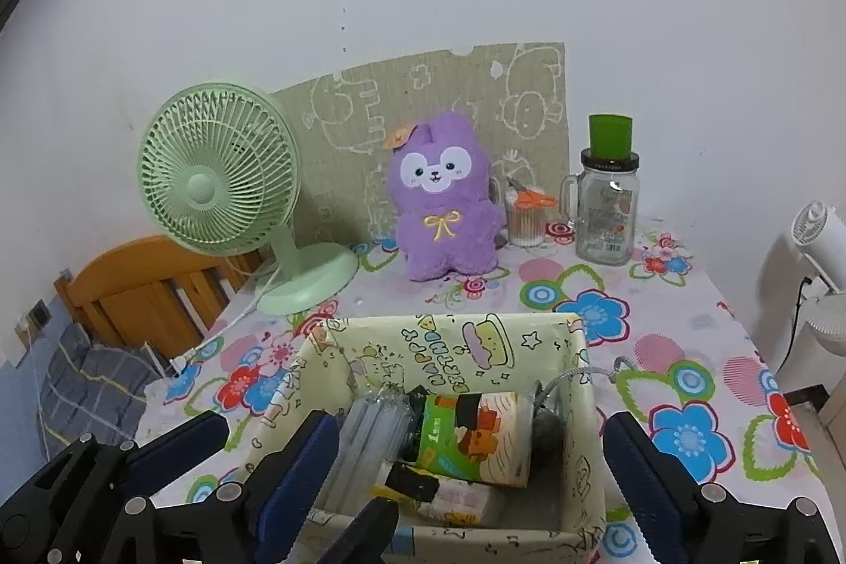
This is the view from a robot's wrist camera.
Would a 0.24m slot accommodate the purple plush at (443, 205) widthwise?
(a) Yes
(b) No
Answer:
a
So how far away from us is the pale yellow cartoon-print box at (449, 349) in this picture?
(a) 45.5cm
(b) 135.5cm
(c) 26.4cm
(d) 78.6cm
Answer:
c
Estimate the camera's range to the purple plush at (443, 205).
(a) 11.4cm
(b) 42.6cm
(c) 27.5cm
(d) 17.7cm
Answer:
b
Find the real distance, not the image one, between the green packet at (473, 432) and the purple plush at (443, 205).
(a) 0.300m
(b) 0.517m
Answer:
a
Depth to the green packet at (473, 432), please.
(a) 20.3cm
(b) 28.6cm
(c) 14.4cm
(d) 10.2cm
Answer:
a
